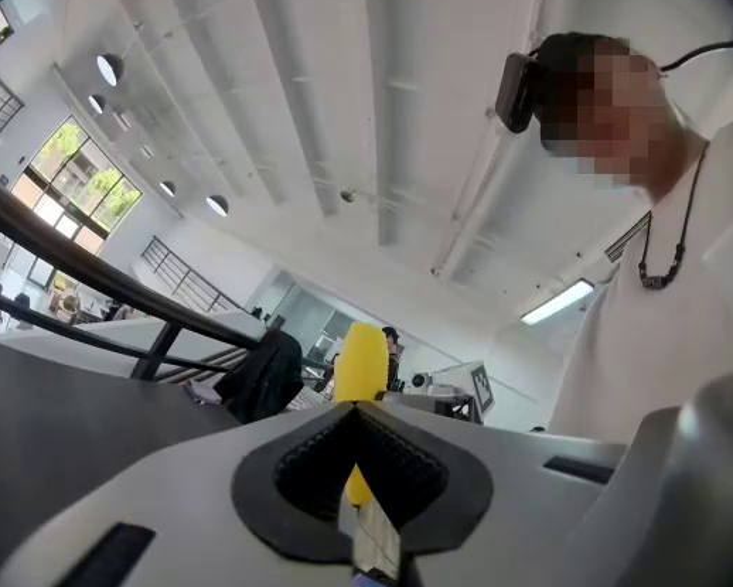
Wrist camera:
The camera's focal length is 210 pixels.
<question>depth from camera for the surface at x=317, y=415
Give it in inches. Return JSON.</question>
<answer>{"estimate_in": 3.4}</answer>
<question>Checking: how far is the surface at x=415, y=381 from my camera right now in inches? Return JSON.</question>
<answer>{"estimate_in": 12.0}</answer>
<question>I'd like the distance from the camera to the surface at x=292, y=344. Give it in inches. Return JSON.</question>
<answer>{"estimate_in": 40.9}</answer>
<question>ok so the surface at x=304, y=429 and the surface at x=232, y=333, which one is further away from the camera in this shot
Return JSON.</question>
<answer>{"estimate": "surface at x=232, y=333"}</answer>
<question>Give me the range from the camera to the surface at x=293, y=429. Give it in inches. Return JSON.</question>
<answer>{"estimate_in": 2.9}</answer>
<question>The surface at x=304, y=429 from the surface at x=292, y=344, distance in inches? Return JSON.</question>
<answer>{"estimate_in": 41.3}</answer>
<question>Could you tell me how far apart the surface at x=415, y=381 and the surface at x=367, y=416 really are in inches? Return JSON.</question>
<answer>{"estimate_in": 9.4}</answer>
